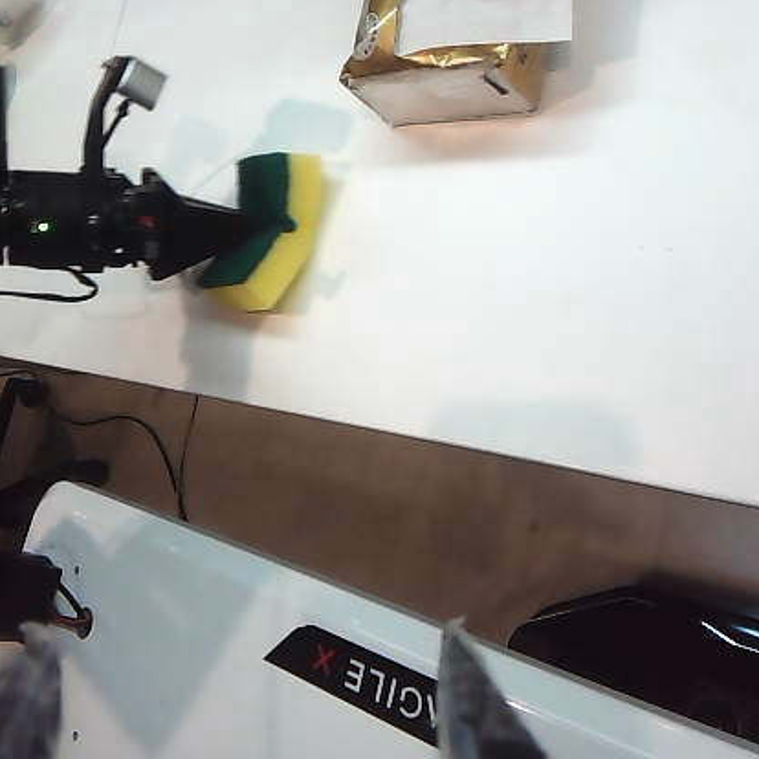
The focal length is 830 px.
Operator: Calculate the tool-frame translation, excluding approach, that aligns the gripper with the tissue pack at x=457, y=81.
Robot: 6.5 cm right, 3.7 cm down
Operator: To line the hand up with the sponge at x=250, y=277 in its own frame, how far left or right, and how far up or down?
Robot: 5.0 cm left, 16.9 cm down
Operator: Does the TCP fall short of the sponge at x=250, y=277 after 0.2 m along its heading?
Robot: yes
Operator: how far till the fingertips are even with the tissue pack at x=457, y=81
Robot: approximately 35.8 cm
